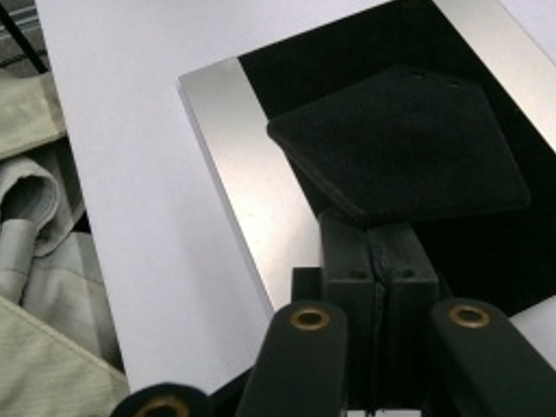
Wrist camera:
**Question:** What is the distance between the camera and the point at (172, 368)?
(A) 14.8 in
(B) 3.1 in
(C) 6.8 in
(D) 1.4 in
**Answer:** (C)

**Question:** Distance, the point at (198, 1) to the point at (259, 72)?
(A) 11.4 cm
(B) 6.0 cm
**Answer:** (B)

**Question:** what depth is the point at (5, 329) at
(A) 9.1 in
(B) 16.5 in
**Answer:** (A)

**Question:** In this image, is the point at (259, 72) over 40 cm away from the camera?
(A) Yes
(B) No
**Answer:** (B)

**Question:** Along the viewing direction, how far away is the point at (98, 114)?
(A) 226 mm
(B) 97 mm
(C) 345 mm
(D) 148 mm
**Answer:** (A)

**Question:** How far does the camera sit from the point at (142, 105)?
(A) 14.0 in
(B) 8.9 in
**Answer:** (B)

